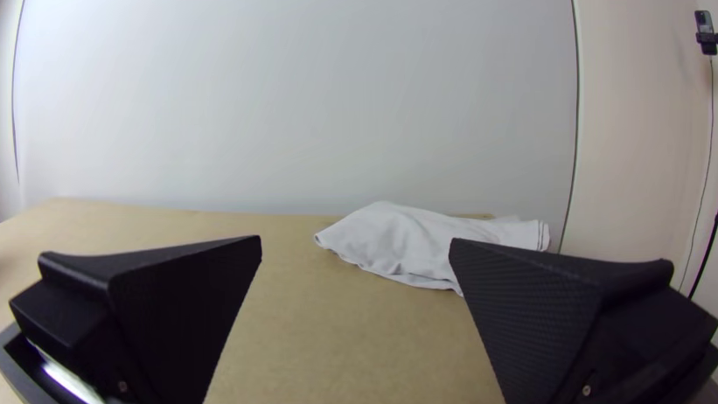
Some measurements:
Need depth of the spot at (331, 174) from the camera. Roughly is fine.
59 cm

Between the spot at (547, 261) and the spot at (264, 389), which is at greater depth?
The spot at (264, 389)

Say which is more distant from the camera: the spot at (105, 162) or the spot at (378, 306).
The spot at (105, 162)

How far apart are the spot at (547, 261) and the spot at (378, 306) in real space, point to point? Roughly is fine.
27 cm

